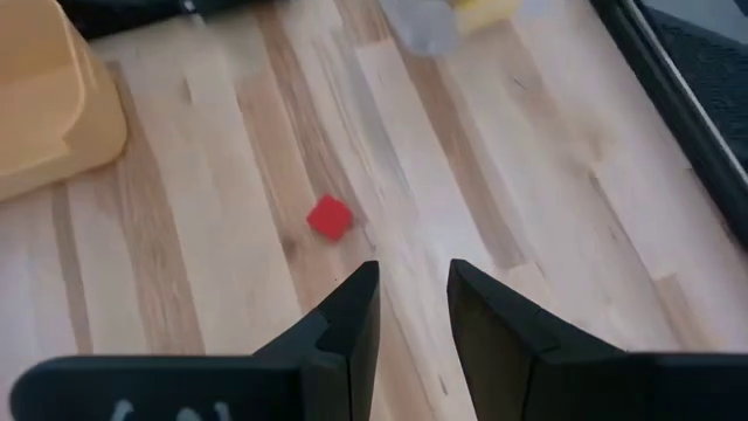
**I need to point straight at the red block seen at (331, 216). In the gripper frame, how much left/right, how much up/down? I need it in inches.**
Left: 2.1 inches and down: 2.5 inches.

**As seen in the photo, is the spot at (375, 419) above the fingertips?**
No.

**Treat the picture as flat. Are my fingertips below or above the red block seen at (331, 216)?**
Below.

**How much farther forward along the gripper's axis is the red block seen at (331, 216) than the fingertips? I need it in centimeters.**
21.3 centimeters.

